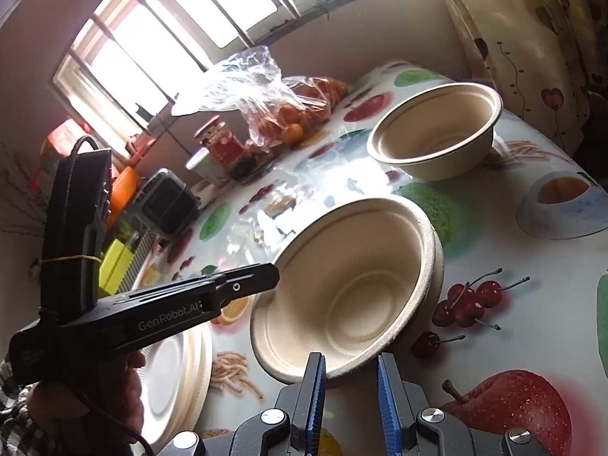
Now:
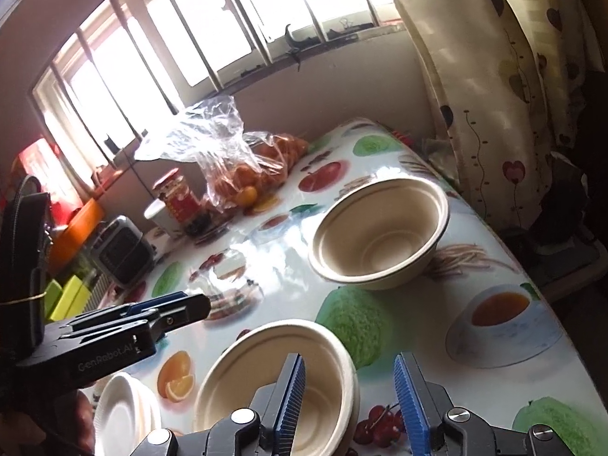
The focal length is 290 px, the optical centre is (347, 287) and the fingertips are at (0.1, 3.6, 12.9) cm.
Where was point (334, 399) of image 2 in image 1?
[410, 277]
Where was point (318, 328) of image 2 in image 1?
[392, 197]
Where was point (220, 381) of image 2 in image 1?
[282, 276]
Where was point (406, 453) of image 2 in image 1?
[492, 329]
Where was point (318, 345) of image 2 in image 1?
[391, 215]
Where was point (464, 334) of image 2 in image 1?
[533, 211]
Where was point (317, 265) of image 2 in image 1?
[378, 156]
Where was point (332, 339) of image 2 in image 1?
[409, 205]
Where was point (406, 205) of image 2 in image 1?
[457, 110]
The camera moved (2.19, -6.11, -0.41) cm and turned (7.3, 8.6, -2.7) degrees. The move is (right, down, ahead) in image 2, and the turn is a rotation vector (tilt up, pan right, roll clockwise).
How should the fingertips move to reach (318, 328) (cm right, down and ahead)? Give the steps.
Match in image 1: (392, 197)
Lens distortion: small
Corrected for the turn = (392, 197) rotated by (-7.3, -8.6, 2.7) degrees = (351, 238)
Shift in y = 238 − 328 = -90 px
Pixels from centre = 238 − 287 = -49 px
Depth = (focal length × move down − pixels from centre × move ahead) ÷ shift = (290 × (-6.11) − (-49) × (-0.41)) ÷ (-90) = (-1771.9 − 20.09) ÷ (-90) = -1791.99 ÷ (-90) = 19.9 cm
Right of the camera = (x − centre x) × depth ÷ focal length = (318 − 347) × 19.9 ÷ 290 = -2.0 cm
Down from the camera = (y − centre y) × depth ÷ focal length = (328 − 287) × 19.9 ÷ 290 = 2.8 cm
Offset = (right, down, depth) − fingertips = (-2.0, 2.8, 19.9) − (0.1, 3.6, 12.9) = (-2.1, -0.8, 7.0) cm
If I closed now, would that point be between the fingertips? no
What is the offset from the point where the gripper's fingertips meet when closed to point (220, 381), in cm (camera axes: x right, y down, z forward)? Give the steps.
Match in image 1: (282, 276)
Lens distortion: too large to triangulate
Estimated depth ≈ 21.3 cm
Right of the camera ≈ -10.4 cm
Down from the camera ≈ 7.7 cm
Offset = (right, down, depth) − fingertips = (-10.4, 7.7, 21.3) − (0.1, 3.6, 12.9) = (-10.5, 4.1, 8.4) cm
If I closed now, would that point be between the fingertips? no
